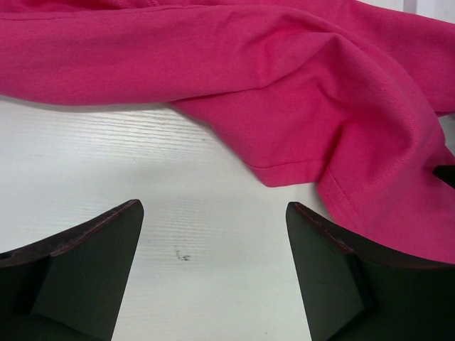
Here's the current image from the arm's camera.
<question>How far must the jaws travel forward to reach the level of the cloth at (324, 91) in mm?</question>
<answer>193 mm</answer>
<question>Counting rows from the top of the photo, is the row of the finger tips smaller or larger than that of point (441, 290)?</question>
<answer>Smaller</answer>
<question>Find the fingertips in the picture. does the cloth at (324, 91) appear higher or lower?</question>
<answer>Higher</answer>
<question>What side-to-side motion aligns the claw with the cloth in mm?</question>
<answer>Right by 118 mm</answer>
